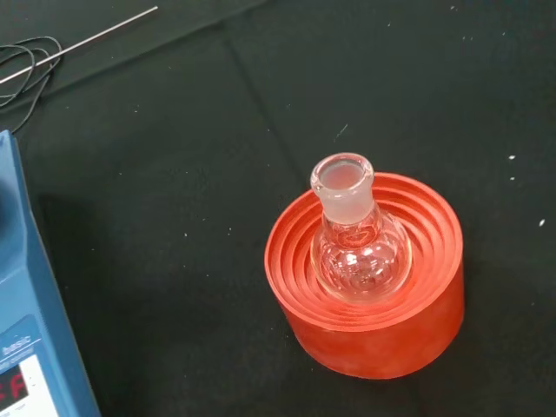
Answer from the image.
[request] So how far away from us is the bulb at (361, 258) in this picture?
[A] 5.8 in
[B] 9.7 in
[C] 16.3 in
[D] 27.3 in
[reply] B
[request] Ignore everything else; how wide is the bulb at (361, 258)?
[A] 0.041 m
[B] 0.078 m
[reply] A
